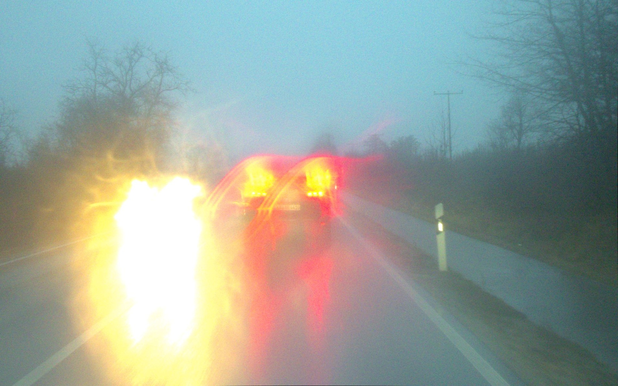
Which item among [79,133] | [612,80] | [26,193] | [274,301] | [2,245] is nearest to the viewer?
[274,301]

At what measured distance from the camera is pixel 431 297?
1347 centimetres

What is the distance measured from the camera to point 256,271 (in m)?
20.9

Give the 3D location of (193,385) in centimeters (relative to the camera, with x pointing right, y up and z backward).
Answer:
(-81, -139, -784)

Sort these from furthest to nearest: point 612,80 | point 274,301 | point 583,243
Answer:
point 612,80 > point 583,243 > point 274,301

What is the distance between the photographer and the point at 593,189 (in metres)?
39.4

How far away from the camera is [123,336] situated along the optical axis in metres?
10.4

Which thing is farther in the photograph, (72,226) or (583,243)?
(72,226)

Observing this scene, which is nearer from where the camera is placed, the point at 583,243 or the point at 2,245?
the point at 583,243

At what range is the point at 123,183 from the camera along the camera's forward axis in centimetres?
5245

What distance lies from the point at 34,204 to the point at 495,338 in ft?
96.3

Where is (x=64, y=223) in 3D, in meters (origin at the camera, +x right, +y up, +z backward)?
(-9.15, -1.28, -41.66)

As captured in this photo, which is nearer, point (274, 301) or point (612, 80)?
point (274, 301)

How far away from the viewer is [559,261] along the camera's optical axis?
21.5m

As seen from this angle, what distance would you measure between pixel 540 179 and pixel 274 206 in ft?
126

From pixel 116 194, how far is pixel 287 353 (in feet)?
108

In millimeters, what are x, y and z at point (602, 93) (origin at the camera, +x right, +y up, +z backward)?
(8999, 2897, -33559)

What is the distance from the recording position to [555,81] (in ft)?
137

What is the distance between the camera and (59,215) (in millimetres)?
41067

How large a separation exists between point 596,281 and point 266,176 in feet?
21.2

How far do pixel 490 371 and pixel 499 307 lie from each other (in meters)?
4.38

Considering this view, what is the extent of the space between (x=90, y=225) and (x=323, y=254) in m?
27.2

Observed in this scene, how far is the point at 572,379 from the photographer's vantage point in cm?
891
